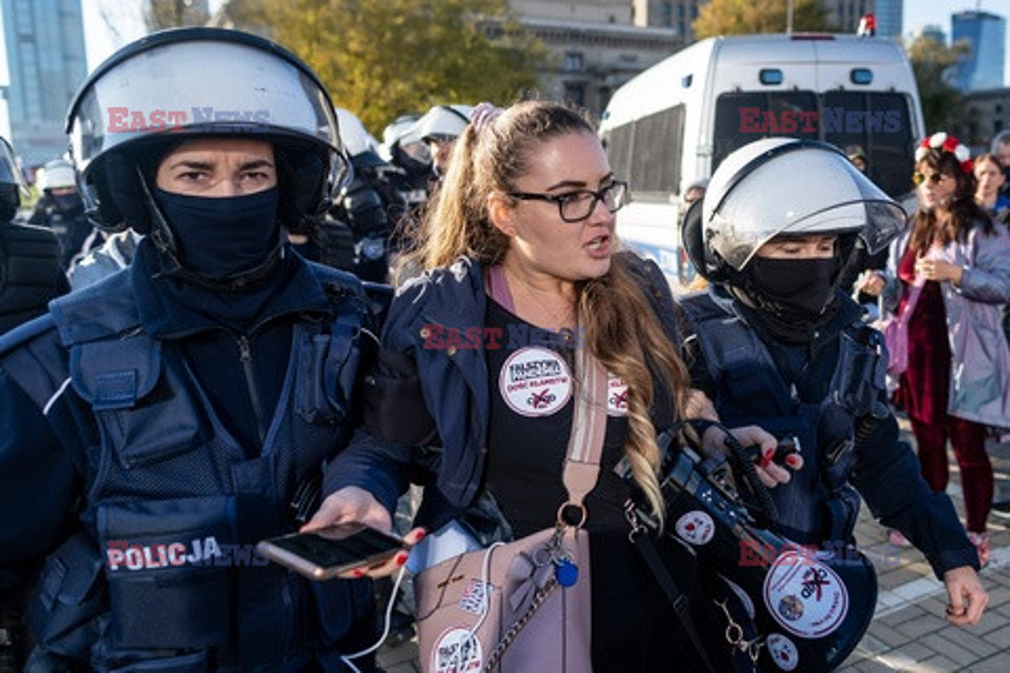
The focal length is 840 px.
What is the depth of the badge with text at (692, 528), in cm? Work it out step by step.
Edges: (674, 528), (715, 528)
True size ≈ 8.5 cm
Size in pixels = 715 − 674 = 41 px
Distance from the camera = focal length × true size ÷ size in pixels = 840 × 8.5 ÷ 41 = 174.1 cm
